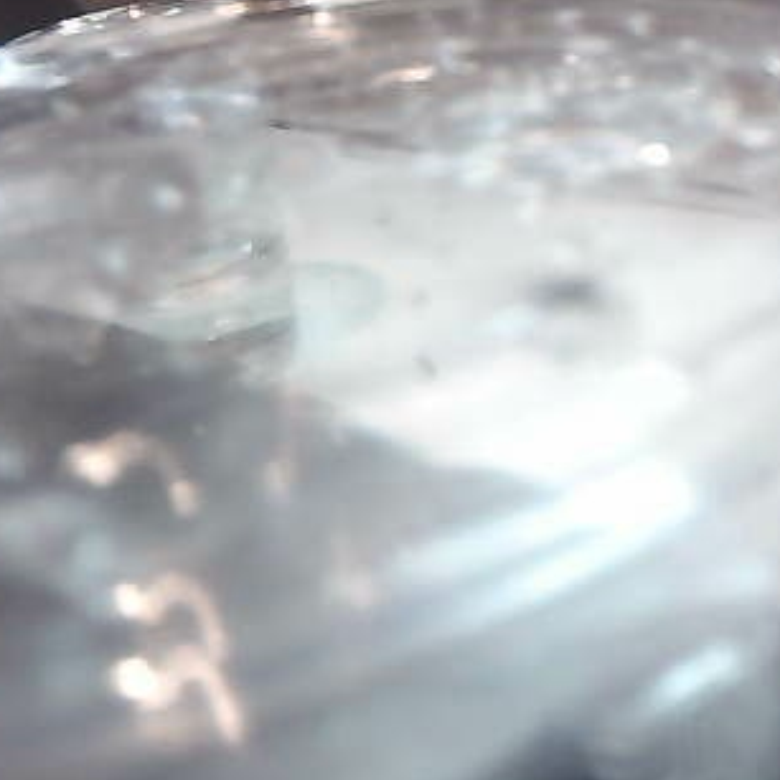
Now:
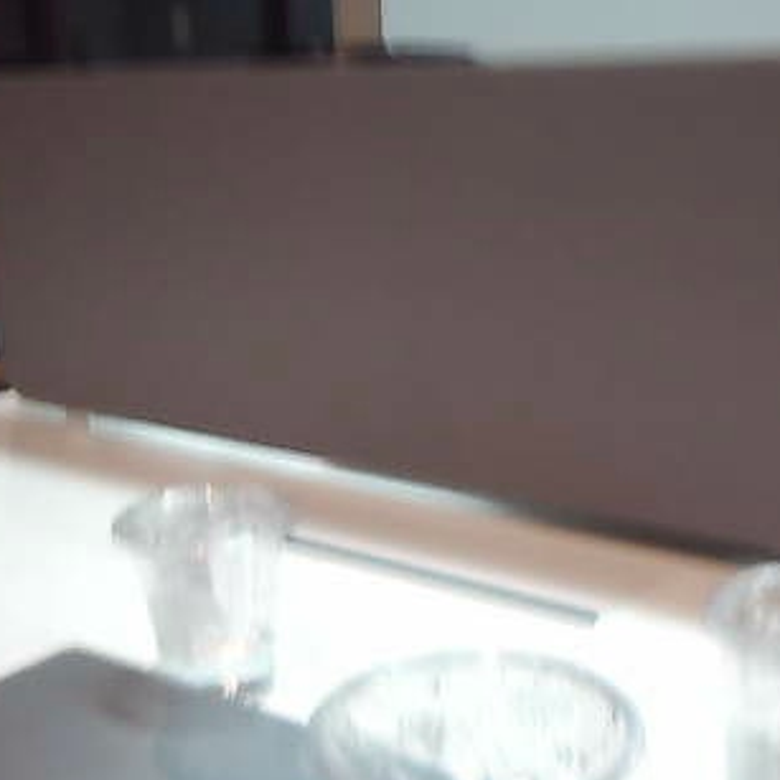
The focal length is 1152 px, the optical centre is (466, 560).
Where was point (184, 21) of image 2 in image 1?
out of view
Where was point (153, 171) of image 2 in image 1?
out of view
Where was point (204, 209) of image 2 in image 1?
out of view
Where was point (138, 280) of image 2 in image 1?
out of view
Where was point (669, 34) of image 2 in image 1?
out of view
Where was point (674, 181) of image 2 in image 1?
out of view
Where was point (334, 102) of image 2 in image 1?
out of view
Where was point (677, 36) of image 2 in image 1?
out of view
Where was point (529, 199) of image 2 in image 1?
out of view
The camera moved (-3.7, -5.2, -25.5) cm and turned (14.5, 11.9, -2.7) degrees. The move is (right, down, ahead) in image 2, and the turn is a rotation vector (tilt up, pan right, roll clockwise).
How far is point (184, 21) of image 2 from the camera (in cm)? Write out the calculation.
Same point in image 1: out of view, so can't triangulate
Estimated depth ≈ 396.5 cm
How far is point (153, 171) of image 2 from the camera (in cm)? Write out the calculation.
Same point in image 1: out of view, so can't triangulate
Estimated depth ≈ 101.8 cm
